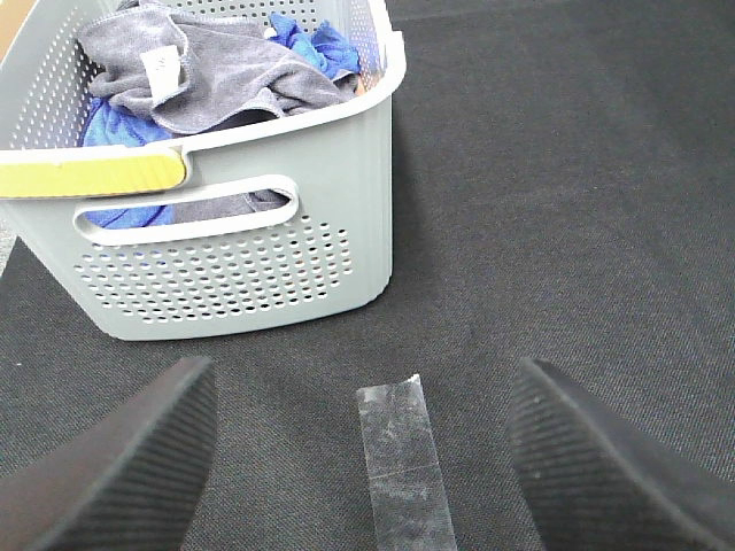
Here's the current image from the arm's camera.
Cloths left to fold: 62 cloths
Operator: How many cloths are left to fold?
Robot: There are 62 cloths left to fold.
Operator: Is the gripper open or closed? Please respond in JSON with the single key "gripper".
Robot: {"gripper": "open"}
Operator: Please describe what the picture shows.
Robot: The picture shows a light grey perforated basket containing grey and blue cloths on a dark fabric surface, with a strip of tape and two blurred gripper fingers in the foreground.
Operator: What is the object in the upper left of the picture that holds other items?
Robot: A light grey perforated plastic basket
Operator: Of pixel 388,134 and pixel 677,78, which has the smaller depth? Tell me briefly.
Robot: Pretty sure it's pixel 388,134.
Operator: Distance from the bright blue cloth at 317,44 to the small white tag at 163,68, in inches? Tell me briefly.
Robot: About 8.6 inches, straight-line.
Operator: When you look at this picture and think about how far things are from the camera, which would you say is nearer, pixel 617,168 or the small white tag at 163,68? Tell me briefly.
Robot: Should be the small white tag at 163,68.
Operator: what is the distance from camera to the bright blue cloth at 317,44 minus the distance to the grey perforated basket at 231,269
Answer in inches. Tell me briefly.
Robot: 9.6 inches more distance.
